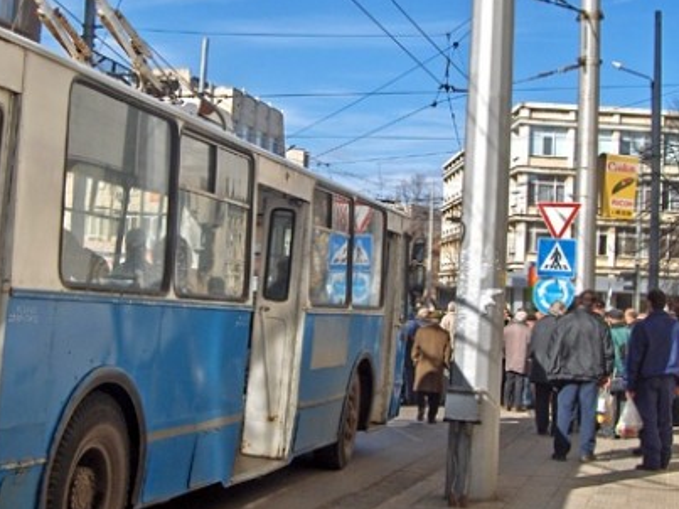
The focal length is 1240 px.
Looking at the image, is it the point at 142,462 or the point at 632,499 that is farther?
the point at 632,499

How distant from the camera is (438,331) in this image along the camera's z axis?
16822 millimetres

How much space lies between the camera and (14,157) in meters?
5.99

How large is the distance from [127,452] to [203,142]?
224cm

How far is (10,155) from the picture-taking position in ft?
19.6

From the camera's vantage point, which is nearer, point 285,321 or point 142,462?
point 142,462

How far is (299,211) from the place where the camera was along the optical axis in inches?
431

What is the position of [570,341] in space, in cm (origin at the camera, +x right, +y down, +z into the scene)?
(240, 90, 1299)

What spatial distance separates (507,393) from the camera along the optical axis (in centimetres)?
2053

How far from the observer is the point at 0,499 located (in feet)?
19.7

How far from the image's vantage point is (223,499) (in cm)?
1053

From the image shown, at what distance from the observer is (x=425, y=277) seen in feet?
52.2

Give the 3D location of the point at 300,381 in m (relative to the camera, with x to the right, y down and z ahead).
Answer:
(-0.34, 1.11, 10.81)

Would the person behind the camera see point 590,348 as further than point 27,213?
Yes

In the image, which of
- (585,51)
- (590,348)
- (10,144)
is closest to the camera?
(10,144)

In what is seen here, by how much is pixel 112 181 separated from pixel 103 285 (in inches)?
23.8

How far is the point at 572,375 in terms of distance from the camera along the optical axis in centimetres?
1297

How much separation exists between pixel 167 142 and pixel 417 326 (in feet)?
37.3

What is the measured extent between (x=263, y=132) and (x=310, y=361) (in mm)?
2718

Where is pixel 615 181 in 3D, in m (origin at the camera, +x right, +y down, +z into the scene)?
(4.20, -1.12, 19.02)

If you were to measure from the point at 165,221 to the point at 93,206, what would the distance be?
3.25ft

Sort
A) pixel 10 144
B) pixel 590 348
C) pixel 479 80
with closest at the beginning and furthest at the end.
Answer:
1. pixel 10 144
2. pixel 479 80
3. pixel 590 348

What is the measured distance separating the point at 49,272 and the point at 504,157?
498 cm
